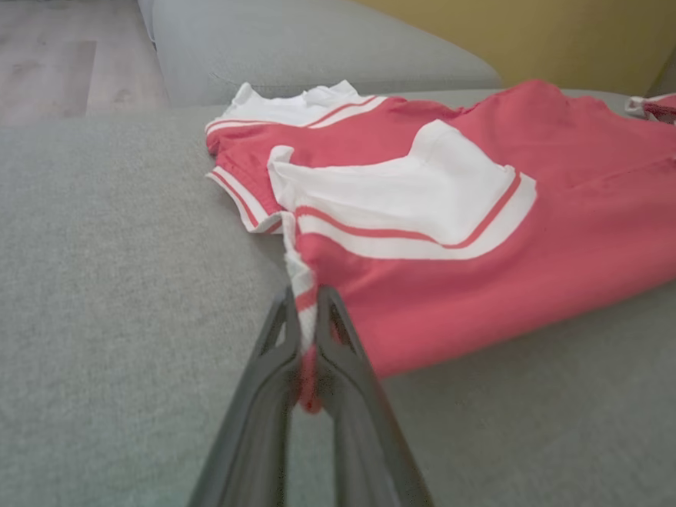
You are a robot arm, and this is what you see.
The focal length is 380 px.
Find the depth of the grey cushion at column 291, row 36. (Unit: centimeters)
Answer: 62.2 centimeters
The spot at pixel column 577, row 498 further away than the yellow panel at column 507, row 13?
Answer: no
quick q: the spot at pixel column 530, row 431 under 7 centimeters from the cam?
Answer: no
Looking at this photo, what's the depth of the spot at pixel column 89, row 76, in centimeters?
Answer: 137.8 centimeters
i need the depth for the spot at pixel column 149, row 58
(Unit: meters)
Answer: 1.612 meters
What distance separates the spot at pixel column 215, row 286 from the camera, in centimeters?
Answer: 16.0 centimeters
